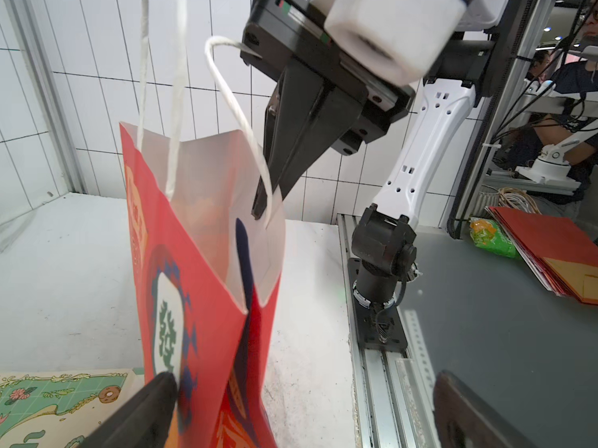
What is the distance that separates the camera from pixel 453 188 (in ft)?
2.164

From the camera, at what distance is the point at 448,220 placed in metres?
0.692

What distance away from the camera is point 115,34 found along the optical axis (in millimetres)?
565

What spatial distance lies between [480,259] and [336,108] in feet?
1.948

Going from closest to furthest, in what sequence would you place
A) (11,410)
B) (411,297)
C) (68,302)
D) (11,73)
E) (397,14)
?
(397,14)
(11,410)
(68,302)
(411,297)
(11,73)

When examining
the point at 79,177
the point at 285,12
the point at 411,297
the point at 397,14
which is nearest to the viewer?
the point at 397,14

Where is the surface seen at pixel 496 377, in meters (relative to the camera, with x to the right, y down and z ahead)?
(0.259, 0.190, 0.356)

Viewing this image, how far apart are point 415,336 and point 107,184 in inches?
31.49

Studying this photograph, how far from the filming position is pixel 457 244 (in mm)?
635

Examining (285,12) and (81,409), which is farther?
(81,409)

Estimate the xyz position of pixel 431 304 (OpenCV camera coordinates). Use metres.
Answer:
(0.225, 0.129, 0.460)

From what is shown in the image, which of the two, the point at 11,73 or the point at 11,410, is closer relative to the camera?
the point at 11,410

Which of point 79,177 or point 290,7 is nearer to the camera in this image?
point 290,7

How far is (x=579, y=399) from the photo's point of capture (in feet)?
1.117

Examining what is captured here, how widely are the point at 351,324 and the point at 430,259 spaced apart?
26.7cm

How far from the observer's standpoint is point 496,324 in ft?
1.428

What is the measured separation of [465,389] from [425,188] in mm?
354

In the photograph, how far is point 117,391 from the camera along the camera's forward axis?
0.947ft

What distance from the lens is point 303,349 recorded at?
0.364 metres

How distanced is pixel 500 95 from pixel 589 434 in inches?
20.70

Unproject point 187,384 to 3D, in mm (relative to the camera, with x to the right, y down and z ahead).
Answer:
(-36, 48, 85)

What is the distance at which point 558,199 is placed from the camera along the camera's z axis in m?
1.072

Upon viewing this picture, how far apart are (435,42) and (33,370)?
45.7cm
